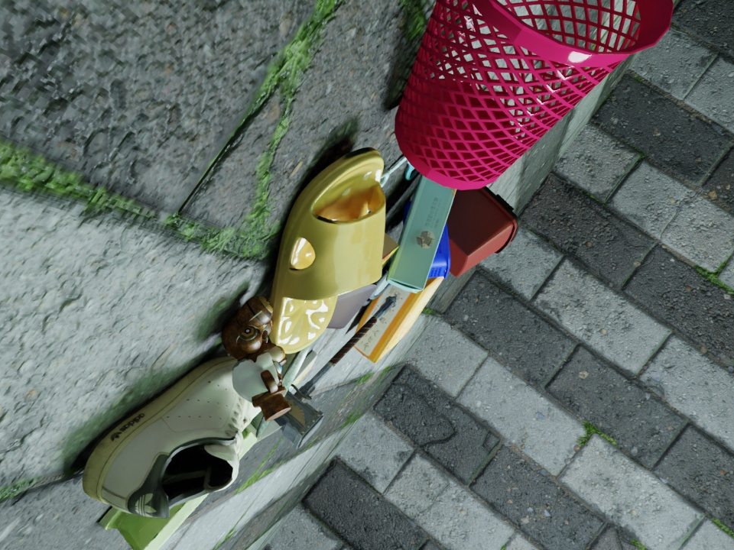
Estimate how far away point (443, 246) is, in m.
1.023
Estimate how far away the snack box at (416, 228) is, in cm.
95.4
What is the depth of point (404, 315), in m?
1.277
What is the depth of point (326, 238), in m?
0.673
